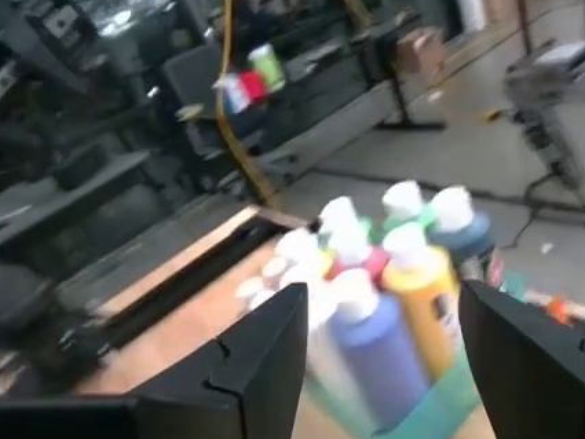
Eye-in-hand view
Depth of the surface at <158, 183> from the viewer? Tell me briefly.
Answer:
The distance between the lens and the surface at <158, 183> is 12.7ft.
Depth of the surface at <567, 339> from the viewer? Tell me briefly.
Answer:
The distance between the lens and the surface at <567, 339> is 0.2ft.
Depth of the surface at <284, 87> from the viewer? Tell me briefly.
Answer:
The distance between the lens and the surface at <284, 87> is 7.9ft.
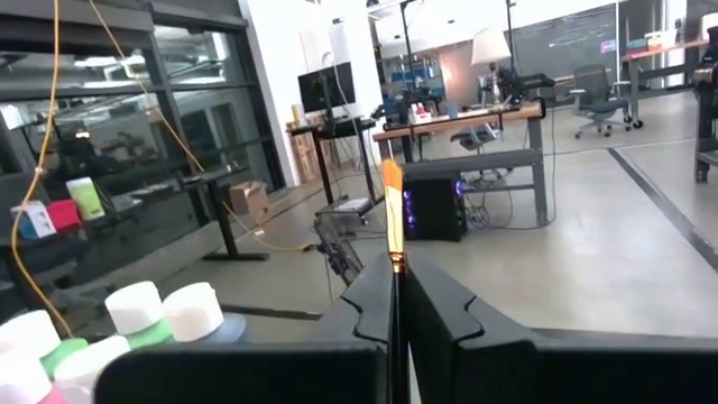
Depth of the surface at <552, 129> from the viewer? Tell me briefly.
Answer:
The distance between the lens and the surface at <552, 129> is 17.2ft.
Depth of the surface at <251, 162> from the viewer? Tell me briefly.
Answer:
The distance between the lens and the surface at <251, 162> is 16.0ft.
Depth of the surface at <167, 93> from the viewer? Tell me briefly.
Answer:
The distance between the lens and the surface at <167, 93> is 12.7ft.
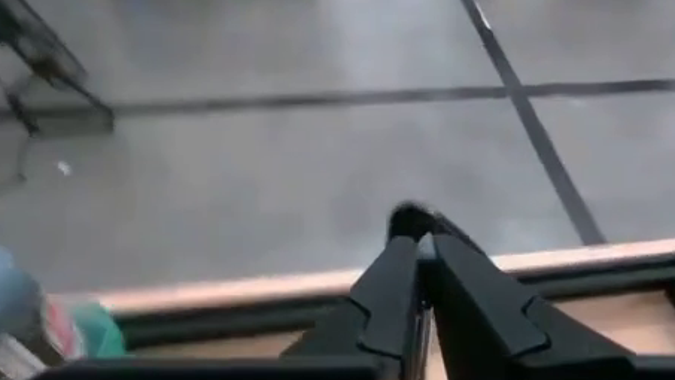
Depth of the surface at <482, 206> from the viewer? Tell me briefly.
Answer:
The distance between the lens and the surface at <482, 206> is 4.8ft.
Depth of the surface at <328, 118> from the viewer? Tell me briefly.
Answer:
The distance between the lens and the surface at <328, 118> is 5.8ft.
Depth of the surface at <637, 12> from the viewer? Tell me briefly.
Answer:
The distance between the lens and the surface at <637, 12> is 7.5ft.
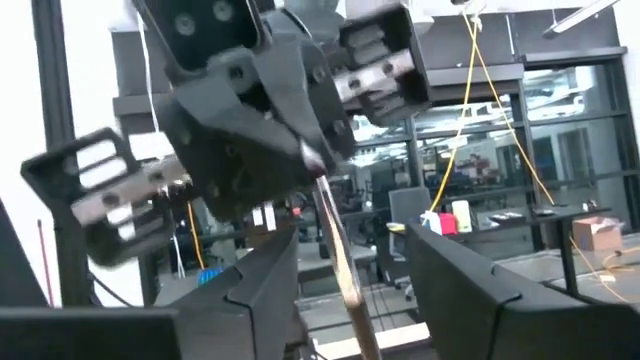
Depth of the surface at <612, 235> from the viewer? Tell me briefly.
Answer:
The distance between the lens and the surface at <612, 235> is 11.7ft.
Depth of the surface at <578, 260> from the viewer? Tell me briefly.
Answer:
The distance between the lens and the surface at <578, 260> is 11.2ft.
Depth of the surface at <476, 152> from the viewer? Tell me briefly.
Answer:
The distance between the lens and the surface at <476, 152> is 13.1ft.
